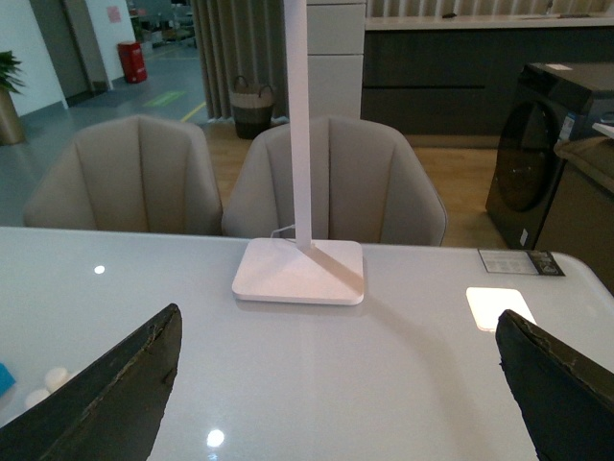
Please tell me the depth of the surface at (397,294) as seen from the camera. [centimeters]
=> ~64.8 centimeters.
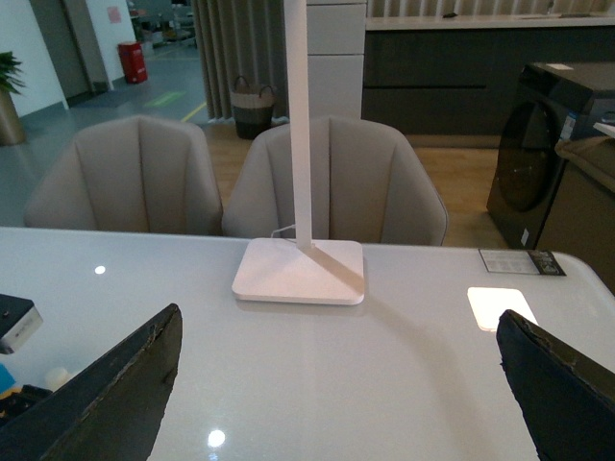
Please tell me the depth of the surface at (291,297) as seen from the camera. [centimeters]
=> ~61.8 centimeters.
